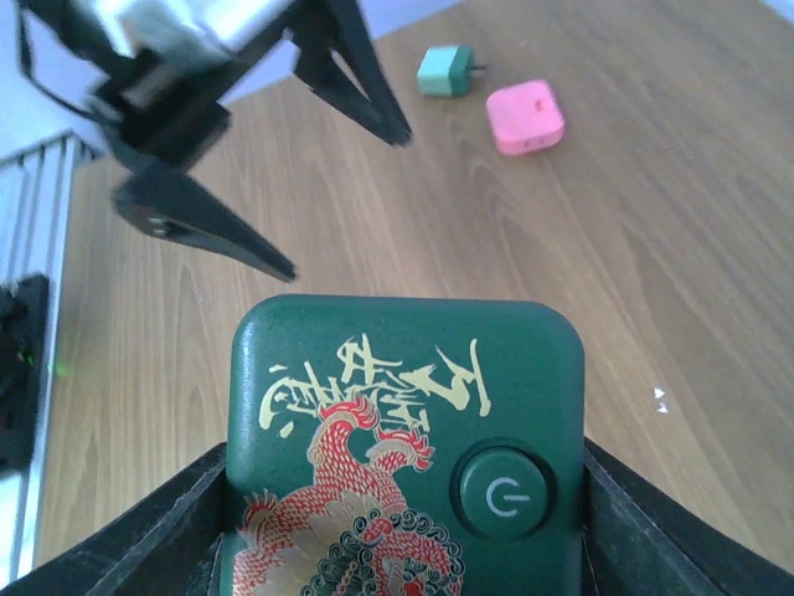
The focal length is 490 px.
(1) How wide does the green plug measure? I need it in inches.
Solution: 1.9 inches
